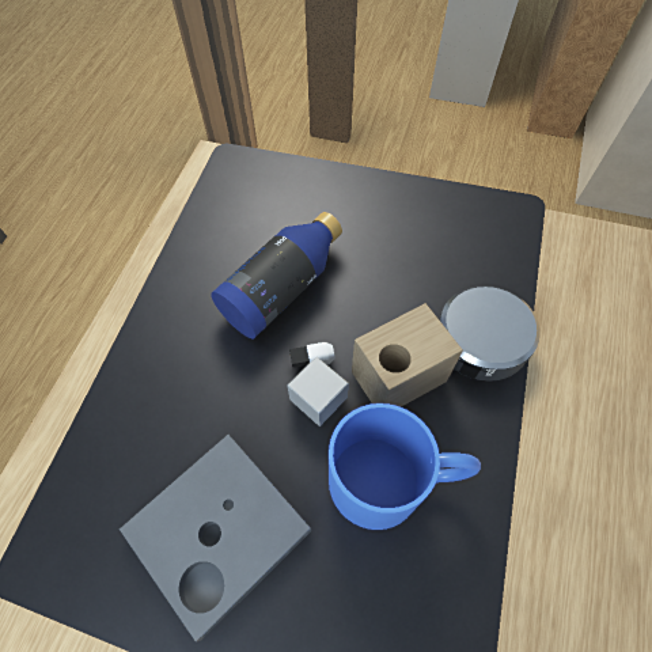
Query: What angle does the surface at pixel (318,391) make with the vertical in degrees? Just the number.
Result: 90
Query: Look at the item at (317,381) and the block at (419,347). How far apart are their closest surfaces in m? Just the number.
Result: 0.017
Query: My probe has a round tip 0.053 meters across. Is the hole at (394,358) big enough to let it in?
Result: no
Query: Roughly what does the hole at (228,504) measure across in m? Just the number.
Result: 0.009
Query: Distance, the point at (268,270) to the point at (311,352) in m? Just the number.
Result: 0.085
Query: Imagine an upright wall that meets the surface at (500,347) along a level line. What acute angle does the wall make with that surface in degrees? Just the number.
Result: 90
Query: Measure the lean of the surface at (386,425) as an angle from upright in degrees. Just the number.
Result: 0
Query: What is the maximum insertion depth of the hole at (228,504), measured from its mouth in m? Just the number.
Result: 0.005
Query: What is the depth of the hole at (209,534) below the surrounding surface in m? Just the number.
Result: 0.016
